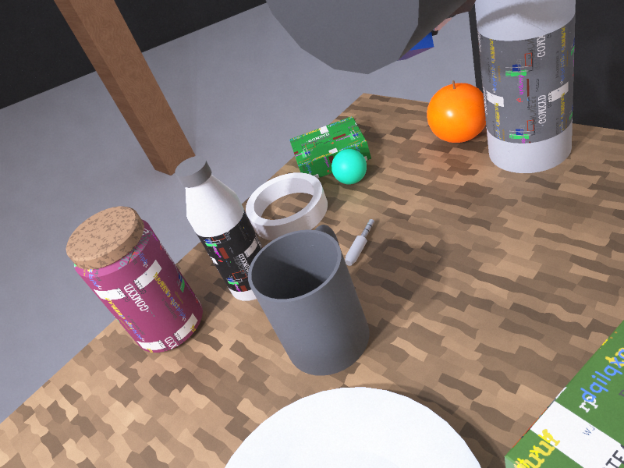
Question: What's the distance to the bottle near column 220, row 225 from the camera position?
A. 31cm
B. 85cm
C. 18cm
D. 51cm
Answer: D. 51cm

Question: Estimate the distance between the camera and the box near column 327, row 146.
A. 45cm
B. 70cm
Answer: B. 70cm

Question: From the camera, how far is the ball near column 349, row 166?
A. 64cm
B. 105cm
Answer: A. 64cm

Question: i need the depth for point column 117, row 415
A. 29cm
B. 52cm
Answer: B. 52cm

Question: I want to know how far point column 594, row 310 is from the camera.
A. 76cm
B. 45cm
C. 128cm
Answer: B. 45cm

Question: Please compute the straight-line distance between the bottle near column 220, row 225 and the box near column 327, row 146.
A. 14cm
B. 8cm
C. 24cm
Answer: C. 24cm

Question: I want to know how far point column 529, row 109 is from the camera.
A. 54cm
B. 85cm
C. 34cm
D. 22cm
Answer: A. 54cm

